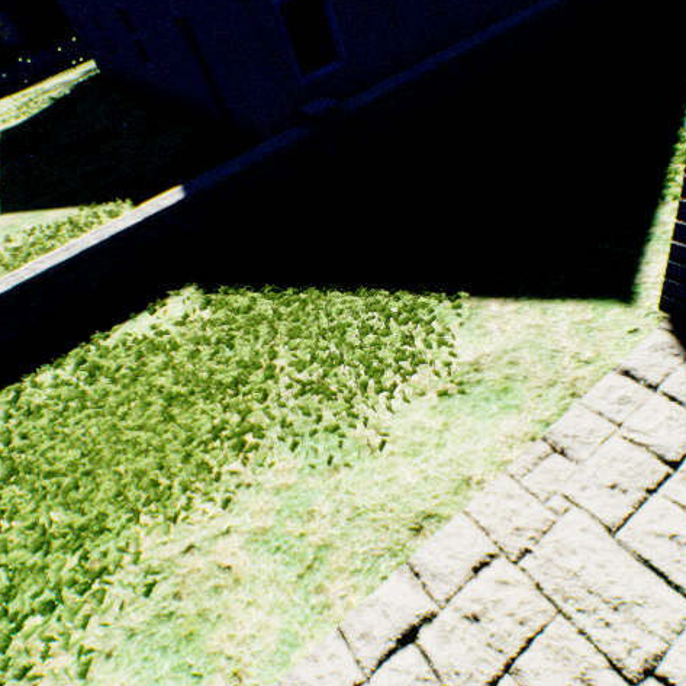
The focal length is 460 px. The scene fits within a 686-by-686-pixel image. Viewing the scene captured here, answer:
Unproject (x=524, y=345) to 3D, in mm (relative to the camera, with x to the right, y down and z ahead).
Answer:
(1455, 10, 3641)

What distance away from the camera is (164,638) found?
9.84ft

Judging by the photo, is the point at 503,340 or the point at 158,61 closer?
the point at 503,340

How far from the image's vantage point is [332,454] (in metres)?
3.51

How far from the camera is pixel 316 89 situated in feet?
26.4

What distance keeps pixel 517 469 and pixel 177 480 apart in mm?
2535

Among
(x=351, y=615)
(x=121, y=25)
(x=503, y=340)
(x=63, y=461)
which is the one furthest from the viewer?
(x=121, y=25)

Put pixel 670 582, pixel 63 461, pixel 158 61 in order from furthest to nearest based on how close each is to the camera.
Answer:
pixel 158 61
pixel 63 461
pixel 670 582

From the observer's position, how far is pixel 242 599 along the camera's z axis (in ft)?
9.87

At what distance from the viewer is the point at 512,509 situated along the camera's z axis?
285 centimetres

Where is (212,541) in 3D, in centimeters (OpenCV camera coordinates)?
(-87, 133, 334)

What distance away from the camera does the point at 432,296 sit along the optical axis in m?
4.33

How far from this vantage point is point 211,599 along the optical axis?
3070 millimetres

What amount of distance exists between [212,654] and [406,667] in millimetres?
1131

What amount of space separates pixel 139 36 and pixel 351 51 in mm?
7229

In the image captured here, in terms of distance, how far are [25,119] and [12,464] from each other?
19.7 metres

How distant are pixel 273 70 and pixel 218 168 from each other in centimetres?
281

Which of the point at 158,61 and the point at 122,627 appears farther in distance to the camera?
the point at 158,61

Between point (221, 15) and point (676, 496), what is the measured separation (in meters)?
8.26

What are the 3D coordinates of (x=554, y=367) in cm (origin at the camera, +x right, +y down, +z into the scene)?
(159, 17, 342)

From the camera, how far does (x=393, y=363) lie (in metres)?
3.93

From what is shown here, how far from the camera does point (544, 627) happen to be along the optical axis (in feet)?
7.96

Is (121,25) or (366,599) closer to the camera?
(366,599)
